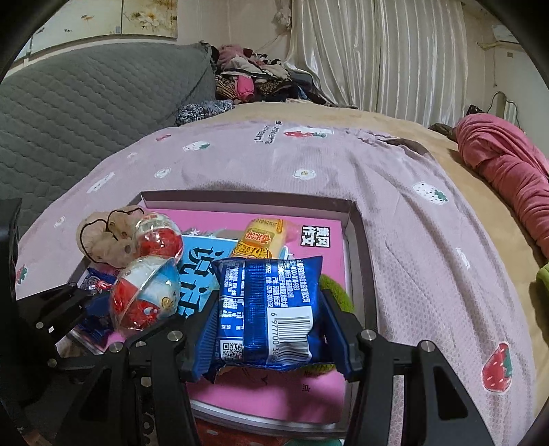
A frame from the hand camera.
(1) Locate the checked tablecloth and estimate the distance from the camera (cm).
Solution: not visible
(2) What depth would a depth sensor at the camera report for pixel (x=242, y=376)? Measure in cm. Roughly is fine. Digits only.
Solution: 13
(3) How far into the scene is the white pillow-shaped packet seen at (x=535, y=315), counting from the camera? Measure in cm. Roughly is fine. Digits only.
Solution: not in the image
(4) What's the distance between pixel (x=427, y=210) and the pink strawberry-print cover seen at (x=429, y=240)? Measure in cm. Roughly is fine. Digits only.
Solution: 7
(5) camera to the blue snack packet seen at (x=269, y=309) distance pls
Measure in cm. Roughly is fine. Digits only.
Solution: 10
